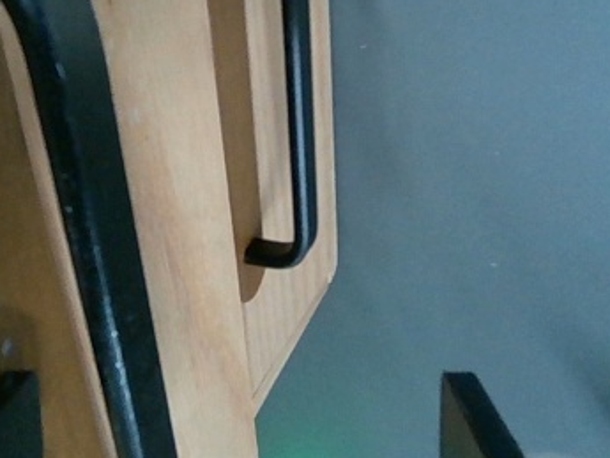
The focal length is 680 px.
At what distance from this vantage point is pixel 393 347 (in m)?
0.50

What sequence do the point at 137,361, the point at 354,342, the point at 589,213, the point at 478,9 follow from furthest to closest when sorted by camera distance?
the point at 354,342, the point at 589,213, the point at 478,9, the point at 137,361

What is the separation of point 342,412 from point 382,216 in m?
0.19

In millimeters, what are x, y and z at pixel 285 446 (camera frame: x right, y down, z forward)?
(-17, 184, 604)

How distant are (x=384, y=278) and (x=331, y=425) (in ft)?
0.52

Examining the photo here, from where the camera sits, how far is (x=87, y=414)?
0.611 ft

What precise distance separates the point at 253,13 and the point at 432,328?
0.27 m

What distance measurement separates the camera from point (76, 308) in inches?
6.98

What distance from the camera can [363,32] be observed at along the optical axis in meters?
0.38

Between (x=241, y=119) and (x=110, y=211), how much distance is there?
157 millimetres

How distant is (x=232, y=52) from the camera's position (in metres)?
0.27

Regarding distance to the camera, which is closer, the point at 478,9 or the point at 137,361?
the point at 137,361

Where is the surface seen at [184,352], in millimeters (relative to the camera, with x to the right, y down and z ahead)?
(-46, 46, 263)

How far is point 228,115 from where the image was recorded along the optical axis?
26.9 cm

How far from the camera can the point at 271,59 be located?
303mm

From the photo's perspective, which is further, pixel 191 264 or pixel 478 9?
pixel 478 9

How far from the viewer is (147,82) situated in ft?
0.69

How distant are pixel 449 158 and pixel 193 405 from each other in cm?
21.5

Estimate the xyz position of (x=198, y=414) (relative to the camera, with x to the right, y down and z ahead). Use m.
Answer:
(-0.043, 0.074, 0.282)

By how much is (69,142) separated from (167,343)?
14.2 centimetres

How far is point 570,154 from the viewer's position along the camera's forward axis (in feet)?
1.24

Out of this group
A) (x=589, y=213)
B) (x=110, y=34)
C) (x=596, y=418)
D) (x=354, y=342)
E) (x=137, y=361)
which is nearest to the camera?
(x=137, y=361)
